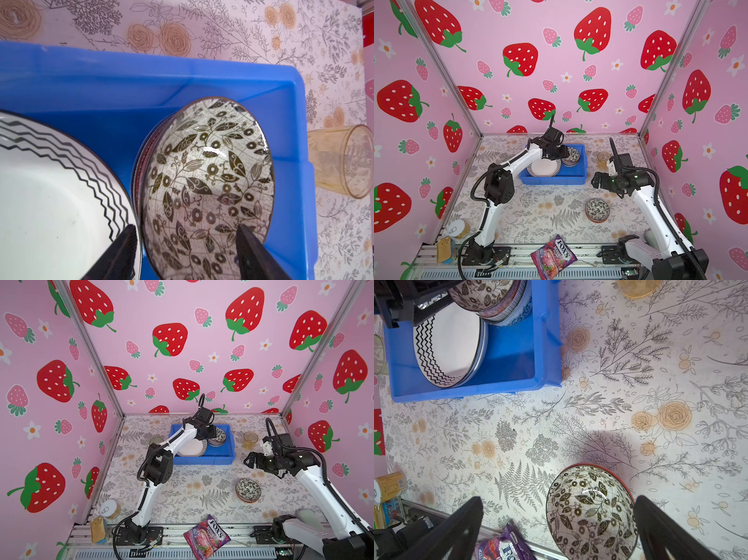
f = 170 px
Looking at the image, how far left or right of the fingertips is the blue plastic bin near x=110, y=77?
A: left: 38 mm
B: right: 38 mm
A
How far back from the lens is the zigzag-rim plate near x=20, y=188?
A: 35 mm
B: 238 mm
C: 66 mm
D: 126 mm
D
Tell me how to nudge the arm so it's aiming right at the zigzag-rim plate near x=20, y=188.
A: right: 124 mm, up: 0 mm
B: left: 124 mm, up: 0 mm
B
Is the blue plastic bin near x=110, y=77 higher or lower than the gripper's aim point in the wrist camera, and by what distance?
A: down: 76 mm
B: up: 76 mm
B
